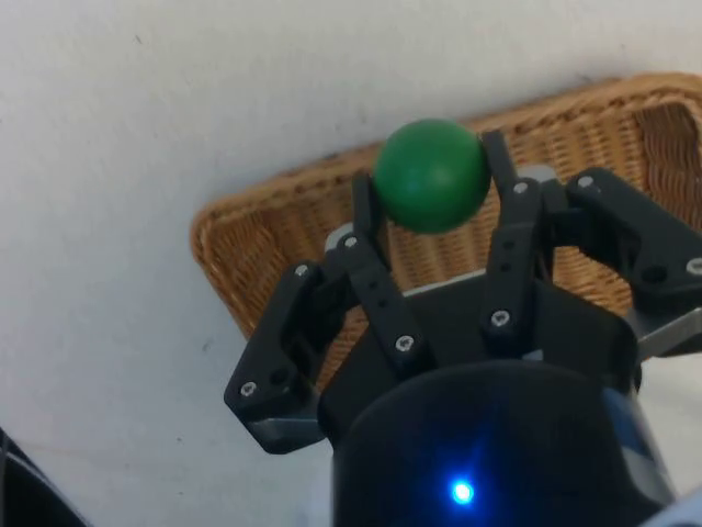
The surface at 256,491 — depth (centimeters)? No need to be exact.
66 cm

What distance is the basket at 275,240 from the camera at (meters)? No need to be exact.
0.45 m

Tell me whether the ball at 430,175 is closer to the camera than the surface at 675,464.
Yes

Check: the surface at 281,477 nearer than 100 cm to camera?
Yes

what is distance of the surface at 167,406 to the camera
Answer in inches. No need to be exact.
23 in

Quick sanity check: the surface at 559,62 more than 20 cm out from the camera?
Yes

